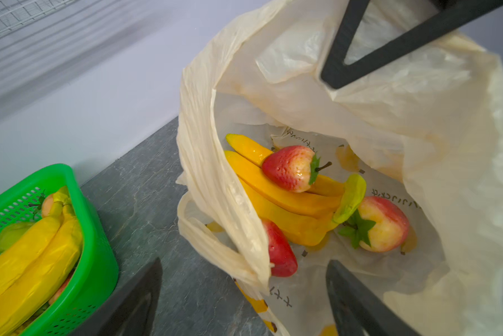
After turning the picture upside down, would the pink-orange fruit located at 387,235 end up nearer the bottom edge than the green leaf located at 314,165? -> no
If you had to nudge the strawberry located at 282,258 into the gripper's reach, which direction, left or right, in the camera frame would you nudge it? -> left
In a mirror-image copy of this photo, is the strawberry located at 282,258 to the left or right of the pink-orange fruit located at 387,235? -> right
